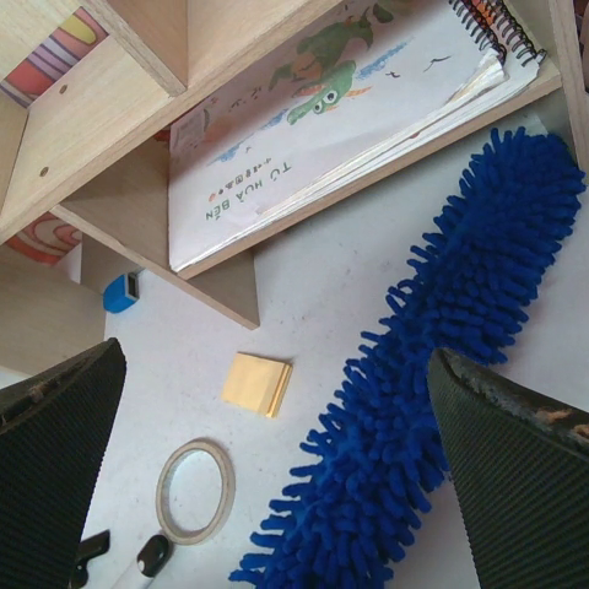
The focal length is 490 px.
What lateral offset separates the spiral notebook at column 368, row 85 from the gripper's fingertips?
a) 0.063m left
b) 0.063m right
b)
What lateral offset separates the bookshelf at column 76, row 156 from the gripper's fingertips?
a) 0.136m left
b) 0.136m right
a)
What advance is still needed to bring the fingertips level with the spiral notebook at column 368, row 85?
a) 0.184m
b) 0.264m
b)
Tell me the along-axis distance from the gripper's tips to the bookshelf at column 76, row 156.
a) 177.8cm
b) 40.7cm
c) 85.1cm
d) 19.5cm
d)
